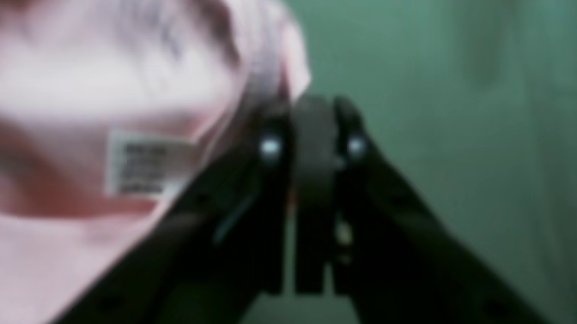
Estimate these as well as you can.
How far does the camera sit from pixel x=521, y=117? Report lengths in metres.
0.431m
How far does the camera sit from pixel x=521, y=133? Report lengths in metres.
0.426m
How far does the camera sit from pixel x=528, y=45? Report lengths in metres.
0.461m
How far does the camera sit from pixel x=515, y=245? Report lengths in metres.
0.391m
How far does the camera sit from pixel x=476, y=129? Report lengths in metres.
0.402m
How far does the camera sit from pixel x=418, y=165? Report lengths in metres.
0.365m
